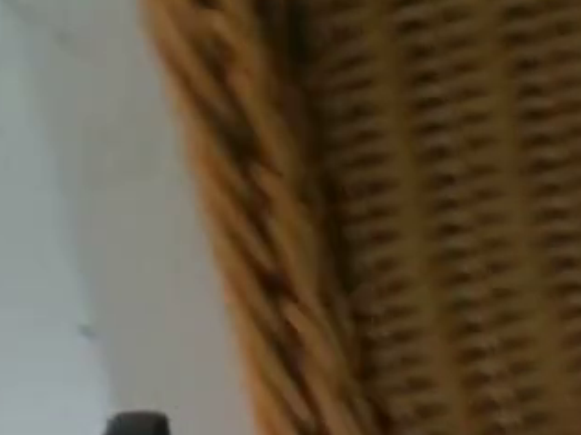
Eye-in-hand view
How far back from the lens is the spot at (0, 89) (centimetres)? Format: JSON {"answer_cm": 23.2}
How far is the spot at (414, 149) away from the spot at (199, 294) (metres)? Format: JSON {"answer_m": 0.058}
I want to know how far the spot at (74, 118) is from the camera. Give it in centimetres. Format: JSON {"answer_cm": 23.7}
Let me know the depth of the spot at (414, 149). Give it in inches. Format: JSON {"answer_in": 10.0}
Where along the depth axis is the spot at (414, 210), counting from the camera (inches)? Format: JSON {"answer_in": 10.0}
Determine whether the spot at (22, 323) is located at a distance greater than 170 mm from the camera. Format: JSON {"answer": true}
